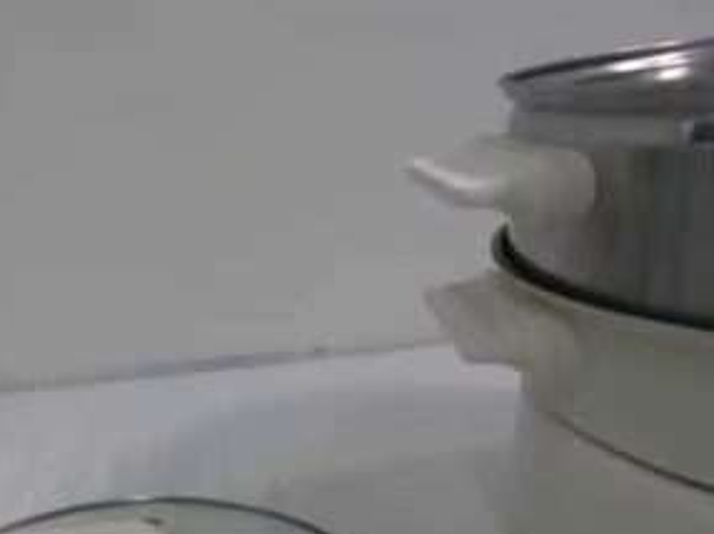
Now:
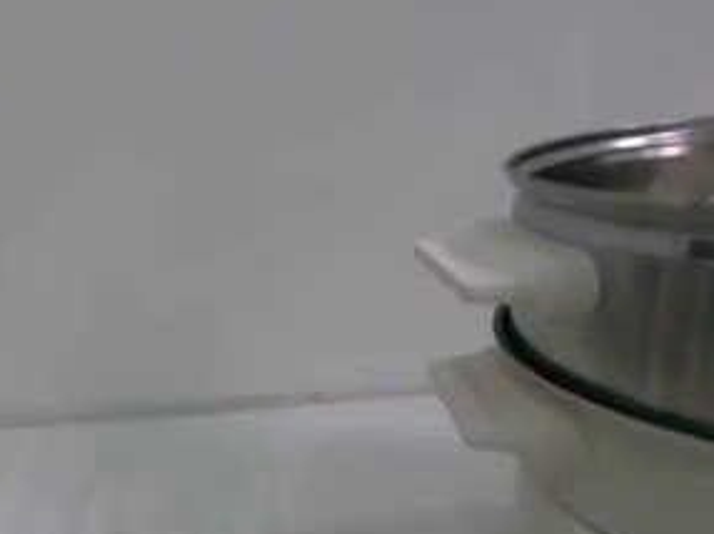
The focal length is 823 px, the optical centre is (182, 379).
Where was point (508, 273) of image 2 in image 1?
[501, 176]
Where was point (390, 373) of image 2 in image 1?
[394, 327]
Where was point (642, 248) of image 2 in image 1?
[641, 139]
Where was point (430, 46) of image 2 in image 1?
out of view
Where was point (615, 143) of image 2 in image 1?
[614, 67]
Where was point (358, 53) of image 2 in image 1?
[352, 0]
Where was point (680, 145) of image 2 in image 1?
[681, 68]
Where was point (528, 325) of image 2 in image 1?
[524, 237]
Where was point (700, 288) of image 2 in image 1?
[698, 172]
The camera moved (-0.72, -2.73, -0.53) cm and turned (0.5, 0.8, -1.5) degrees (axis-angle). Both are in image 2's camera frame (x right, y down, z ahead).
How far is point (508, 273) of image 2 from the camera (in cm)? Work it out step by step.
Same point in image 1: (501, 176)
Lens distortion: small
With the camera's turn undone = (501, 176) rotated by (-0.5, -0.8, 1.5) degrees = (492, 193)
Shift in y = 193 - 273 = -80 px
Pixels from centre = 193 - 379 = -186 px
Depth = (focal length * move down - pixels from centre * move ahead) / shift = (823 * (-2.73) - (-186) * (-0.53)) / (-80) = (-2246.79 - 98.58) / (-80) = -2345.37 / (-80) = 29.3 cm
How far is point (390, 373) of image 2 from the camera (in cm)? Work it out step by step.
Same point in image 1: (394, 327)
Lens distortion: small
With the camera's turn undone = (394, 327) rotated by (-0.5, -0.8, 1.5) degrees = (383, 340)
Shift in y = 340 - 373 = -33 px
Pixels from centre = 340 - 379 = -39 px
Depth = (focal length * move down - pixels from centre * move ahead) / shift = (823 * (-2.73) - (-39) * (-0.53)) / (-33) = (-2246.79 - 20.67) / (-33) = -2267.46 / (-33) = 68.7 cm
